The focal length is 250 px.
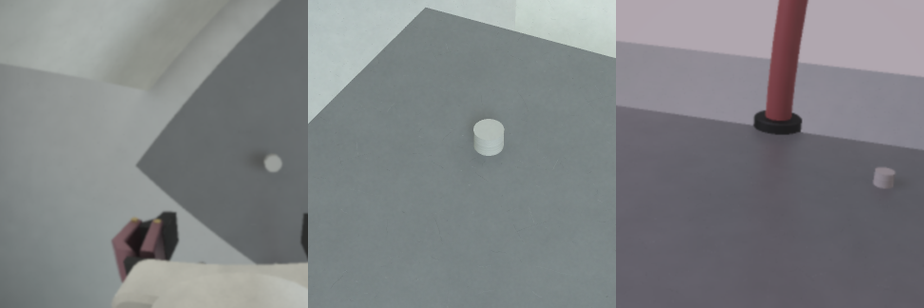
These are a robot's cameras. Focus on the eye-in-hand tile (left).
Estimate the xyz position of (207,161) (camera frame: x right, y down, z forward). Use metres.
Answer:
(0.096, 0.014, 0.444)

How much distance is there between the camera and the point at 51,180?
152.3 cm

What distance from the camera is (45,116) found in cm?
146.7

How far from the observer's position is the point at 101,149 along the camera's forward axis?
1354mm

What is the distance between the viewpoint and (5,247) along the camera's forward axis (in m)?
1.886

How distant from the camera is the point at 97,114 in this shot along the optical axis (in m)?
1.330

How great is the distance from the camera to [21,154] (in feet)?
5.228

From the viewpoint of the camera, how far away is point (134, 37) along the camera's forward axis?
0.749 m

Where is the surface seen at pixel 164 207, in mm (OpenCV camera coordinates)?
(44, 272, 1282)

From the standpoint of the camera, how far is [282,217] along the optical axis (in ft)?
1.356

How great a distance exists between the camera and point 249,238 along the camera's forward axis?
1.449ft

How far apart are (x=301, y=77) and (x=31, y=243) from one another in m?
1.987

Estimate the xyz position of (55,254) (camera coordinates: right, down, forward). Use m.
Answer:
(-0.746, 0.683, 1.647)
